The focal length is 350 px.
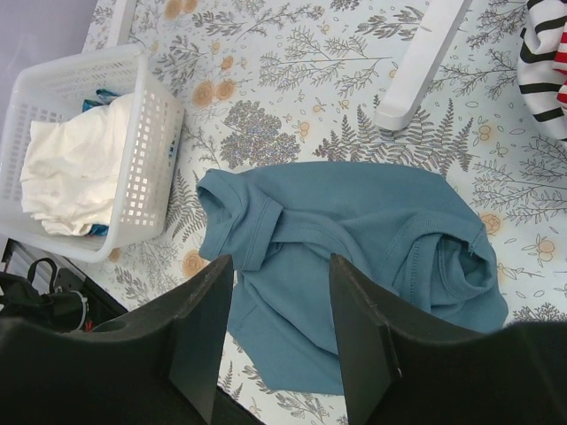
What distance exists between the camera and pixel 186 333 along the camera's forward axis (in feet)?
0.26

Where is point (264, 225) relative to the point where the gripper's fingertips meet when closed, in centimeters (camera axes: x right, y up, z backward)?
(-1.7, 1.0, -19.1)

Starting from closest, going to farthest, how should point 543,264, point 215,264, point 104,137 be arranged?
point 215,264
point 543,264
point 104,137

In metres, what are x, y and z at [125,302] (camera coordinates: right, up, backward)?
(-0.239, -0.130, -0.521)

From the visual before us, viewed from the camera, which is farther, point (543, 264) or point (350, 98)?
point (350, 98)

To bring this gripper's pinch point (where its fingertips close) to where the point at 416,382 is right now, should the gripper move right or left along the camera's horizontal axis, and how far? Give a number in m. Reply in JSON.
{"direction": "right", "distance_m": 0.023}

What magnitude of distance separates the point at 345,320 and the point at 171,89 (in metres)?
0.51

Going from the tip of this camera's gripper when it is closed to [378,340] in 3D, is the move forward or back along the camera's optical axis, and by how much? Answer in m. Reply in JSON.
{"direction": "back", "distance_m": 0.080}

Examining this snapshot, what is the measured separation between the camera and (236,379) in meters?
0.41

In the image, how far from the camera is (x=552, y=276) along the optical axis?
0.27 meters

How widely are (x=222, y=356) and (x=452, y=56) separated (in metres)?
0.41

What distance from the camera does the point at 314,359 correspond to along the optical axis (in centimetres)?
33.8

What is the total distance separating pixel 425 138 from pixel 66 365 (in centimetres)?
34.1

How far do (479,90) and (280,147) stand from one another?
0.21m

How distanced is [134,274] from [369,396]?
506 mm

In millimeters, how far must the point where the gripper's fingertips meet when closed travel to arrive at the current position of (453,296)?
176

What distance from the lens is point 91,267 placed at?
576 millimetres

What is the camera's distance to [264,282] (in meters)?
0.36

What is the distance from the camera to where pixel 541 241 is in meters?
0.27

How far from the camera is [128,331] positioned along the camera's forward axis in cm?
6.6

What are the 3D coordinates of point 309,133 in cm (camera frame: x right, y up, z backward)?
(2.9, 9.4, -39.4)

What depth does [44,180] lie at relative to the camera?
563mm

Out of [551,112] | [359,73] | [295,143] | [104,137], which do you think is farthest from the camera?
[104,137]

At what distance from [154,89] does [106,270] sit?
0.991ft

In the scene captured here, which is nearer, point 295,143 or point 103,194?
point 295,143

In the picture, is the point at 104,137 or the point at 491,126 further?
the point at 104,137

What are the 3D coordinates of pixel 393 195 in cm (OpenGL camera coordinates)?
(10.1, 1.9, -31.9)
